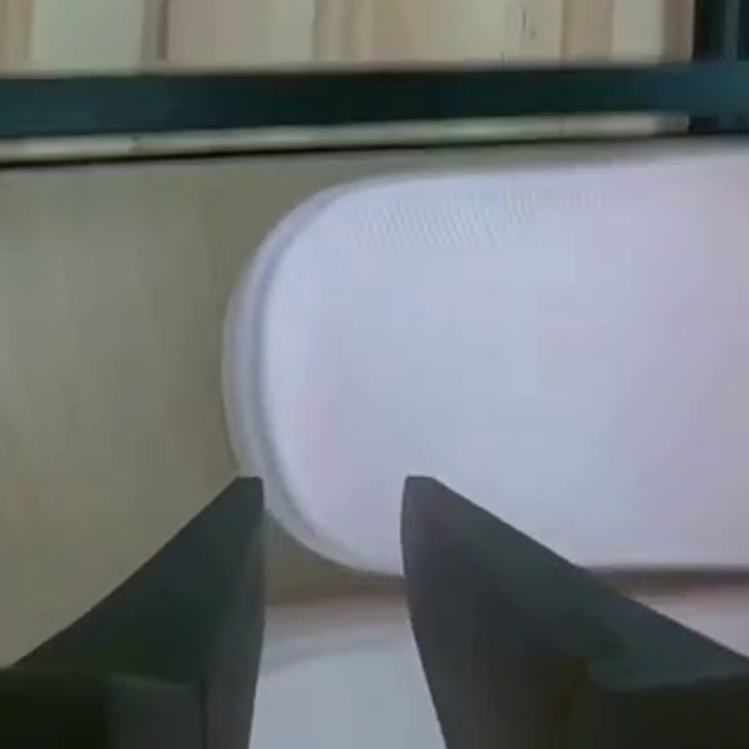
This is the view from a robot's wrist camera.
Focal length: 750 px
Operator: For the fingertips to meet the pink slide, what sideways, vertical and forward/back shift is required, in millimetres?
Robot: right: 69 millimeters, up: 9 millimeters, forward: 41 millimeters
